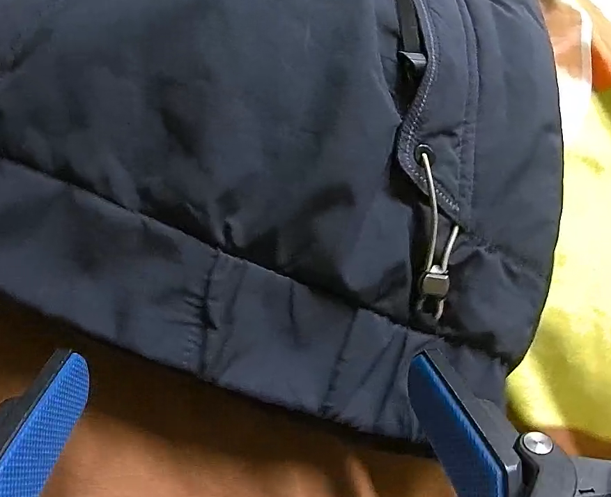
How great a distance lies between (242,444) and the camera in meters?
0.135

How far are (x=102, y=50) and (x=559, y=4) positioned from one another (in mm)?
318

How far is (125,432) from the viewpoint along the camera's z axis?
0.413 feet

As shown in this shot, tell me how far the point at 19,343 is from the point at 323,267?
0.356 ft

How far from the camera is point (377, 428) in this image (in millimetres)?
127

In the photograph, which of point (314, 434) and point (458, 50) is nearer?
point (314, 434)

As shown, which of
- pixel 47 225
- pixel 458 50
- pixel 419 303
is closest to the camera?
pixel 47 225

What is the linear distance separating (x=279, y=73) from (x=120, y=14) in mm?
61

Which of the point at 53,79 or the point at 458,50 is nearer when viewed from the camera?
the point at 53,79

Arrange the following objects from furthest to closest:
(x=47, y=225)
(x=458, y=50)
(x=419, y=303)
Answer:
1. (x=458, y=50)
2. (x=419, y=303)
3. (x=47, y=225)

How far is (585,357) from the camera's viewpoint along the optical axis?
0.554ft

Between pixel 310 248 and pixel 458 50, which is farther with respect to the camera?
pixel 458 50

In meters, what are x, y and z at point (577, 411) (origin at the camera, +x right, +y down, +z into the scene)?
(0.135, 0.079, 0.168)

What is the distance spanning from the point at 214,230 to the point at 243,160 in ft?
0.075

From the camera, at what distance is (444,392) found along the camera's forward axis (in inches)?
3.67

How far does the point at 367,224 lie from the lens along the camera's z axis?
0.133m

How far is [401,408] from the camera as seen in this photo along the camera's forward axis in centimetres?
12.9

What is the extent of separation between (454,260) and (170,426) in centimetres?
11.1

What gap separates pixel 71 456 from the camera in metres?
0.116

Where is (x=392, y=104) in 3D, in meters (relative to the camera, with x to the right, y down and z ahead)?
(0.032, -0.050, 0.143)

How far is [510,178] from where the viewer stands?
0.158m

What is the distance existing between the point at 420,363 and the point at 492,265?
0.060m

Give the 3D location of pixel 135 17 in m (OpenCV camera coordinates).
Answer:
(-0.056, -0.080, 0.124)
